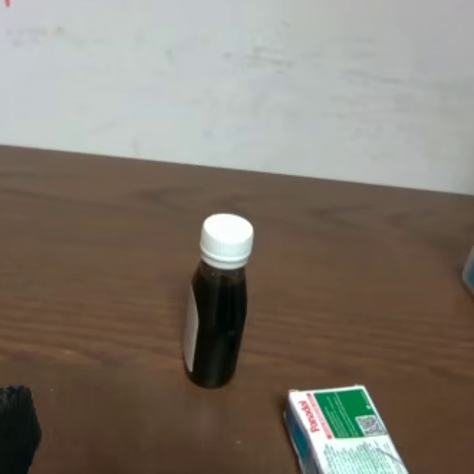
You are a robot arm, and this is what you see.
How far do I shift left or right to line up with the white cap at pixel x=226, y=240? -> Left: 11 mm
How far must the jaws travel forward to reach the level of the box at pixel x=351, y=463? -> 96 mm
Given the gripper's current pointing direction, how far ahead of the fingertips is the white cap at pixel x=226, y=240? -> 162 mm
What horizontal-and-vertical displacement aligns the gripper with the box at pixel x=351, y=463? -> Right: 55 mm / down: 138 mm
how far is the bottle at pixel x=217, y=306 in front of gripper along the direction its pointing -> 161 mm
